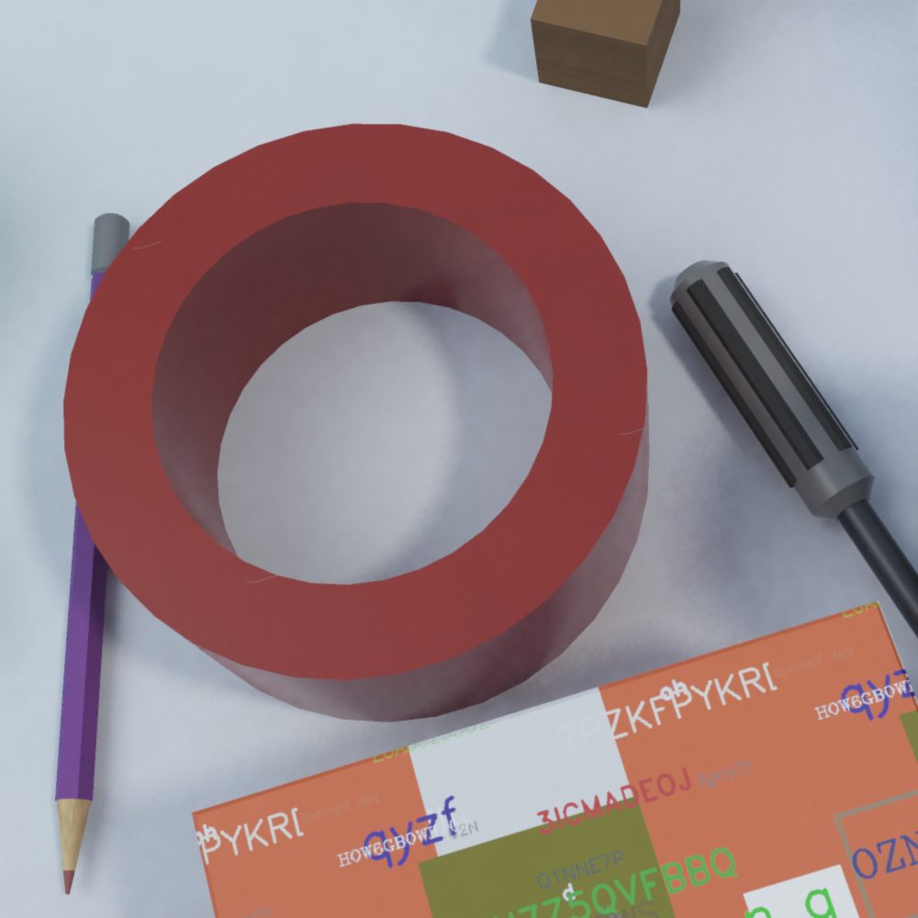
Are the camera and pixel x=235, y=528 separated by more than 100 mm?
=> Yes.
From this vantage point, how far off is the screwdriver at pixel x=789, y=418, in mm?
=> 323 mm.
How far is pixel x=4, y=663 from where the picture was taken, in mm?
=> 343 mm.
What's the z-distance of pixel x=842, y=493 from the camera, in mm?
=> 318 mm.
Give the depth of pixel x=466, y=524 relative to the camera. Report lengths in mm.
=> 340 mm.
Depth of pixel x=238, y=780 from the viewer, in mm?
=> 329 mm.
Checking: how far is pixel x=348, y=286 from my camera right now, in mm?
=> 349 mm.
